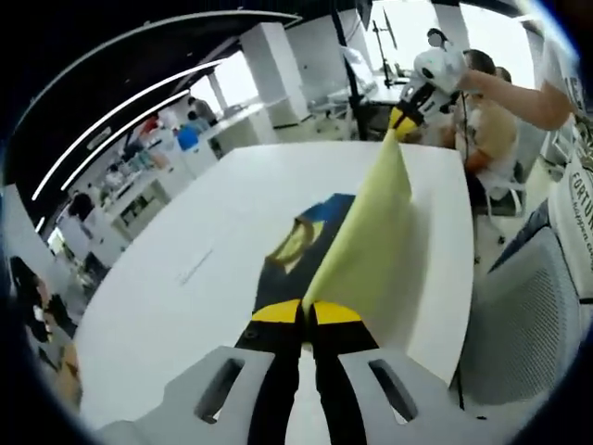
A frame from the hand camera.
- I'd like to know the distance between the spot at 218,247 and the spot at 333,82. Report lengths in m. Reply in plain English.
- Between the spot at 218,247 and the spot at 333,82, the distance is 4.48 m.
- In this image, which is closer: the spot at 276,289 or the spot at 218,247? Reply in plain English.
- Comparing the spot at 276,289 and the spot at 218,247, the smaller distance from the camera belongs to the spot at 276,289.
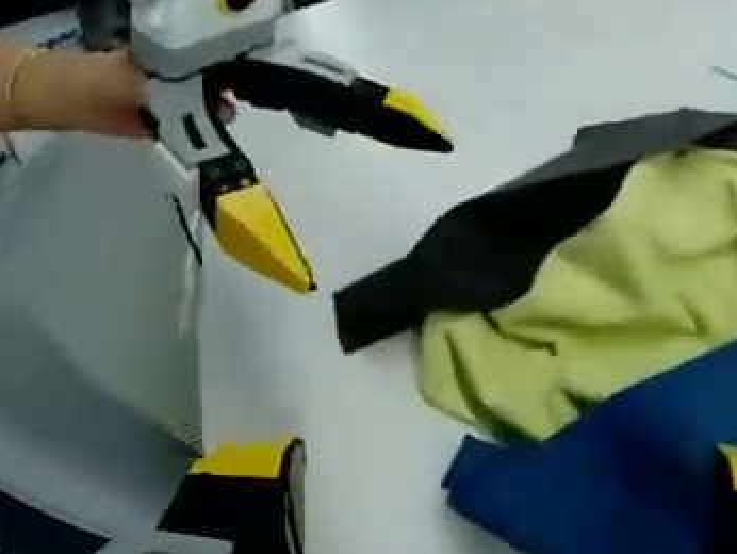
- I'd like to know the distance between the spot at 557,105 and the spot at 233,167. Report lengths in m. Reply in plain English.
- Between the spot at 557,105 and the spot at 233,167, the distance is 0.33 m.
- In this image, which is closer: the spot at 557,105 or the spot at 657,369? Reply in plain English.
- Comparing the spot at 557,105 and the spot at 657,369, the smaller distance from the camera belongs to the spot at 657,369.
